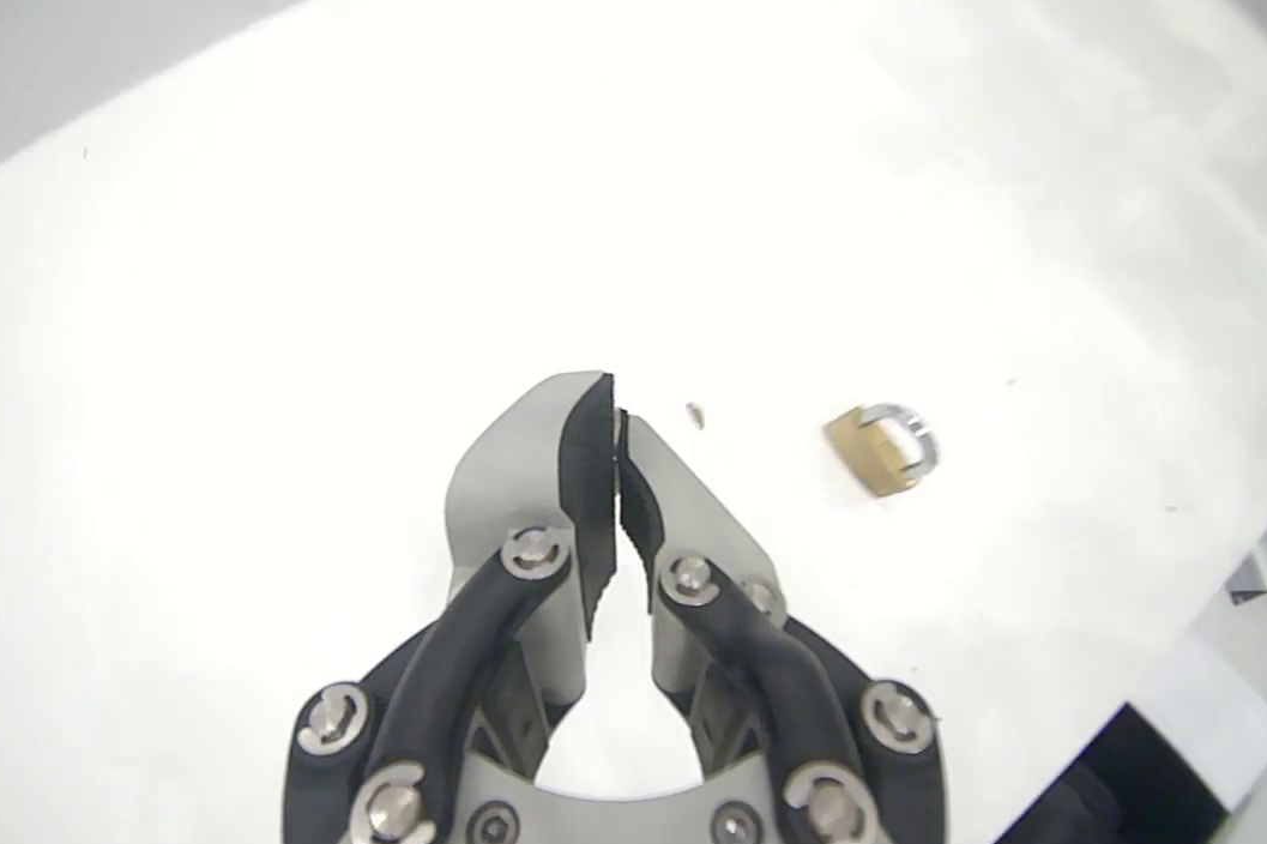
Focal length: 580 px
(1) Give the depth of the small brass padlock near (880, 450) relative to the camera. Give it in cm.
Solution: Roughly 26.2 centimeters
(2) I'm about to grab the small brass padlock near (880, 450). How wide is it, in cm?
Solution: Roughly 4.1 centimeters
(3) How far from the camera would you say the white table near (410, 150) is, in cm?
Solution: Roughly 31.3 centimeters
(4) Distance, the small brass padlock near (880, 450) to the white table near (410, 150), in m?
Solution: Roughly 0.294 meters
